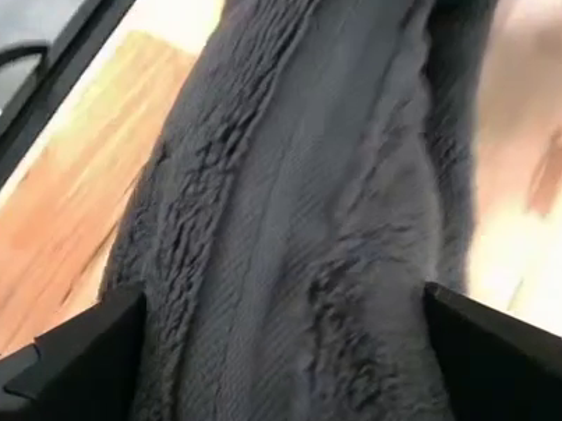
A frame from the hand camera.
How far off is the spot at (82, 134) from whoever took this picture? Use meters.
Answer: 0.172 meters
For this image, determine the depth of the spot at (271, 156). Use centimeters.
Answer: 10.1 centimeters
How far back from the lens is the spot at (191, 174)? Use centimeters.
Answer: 9.9 centimeters
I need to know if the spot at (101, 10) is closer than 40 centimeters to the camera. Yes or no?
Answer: Yes
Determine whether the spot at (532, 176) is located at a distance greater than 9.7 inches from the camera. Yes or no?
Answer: No
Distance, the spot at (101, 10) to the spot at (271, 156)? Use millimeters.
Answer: 134 millimeters
